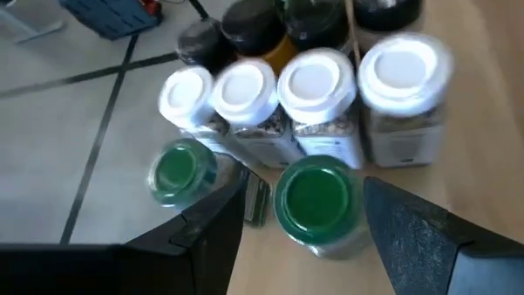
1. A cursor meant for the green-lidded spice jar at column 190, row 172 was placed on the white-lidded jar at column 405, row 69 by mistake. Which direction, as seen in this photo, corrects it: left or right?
Left
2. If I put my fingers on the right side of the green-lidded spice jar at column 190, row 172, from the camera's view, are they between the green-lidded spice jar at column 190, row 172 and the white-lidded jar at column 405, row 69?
Yes
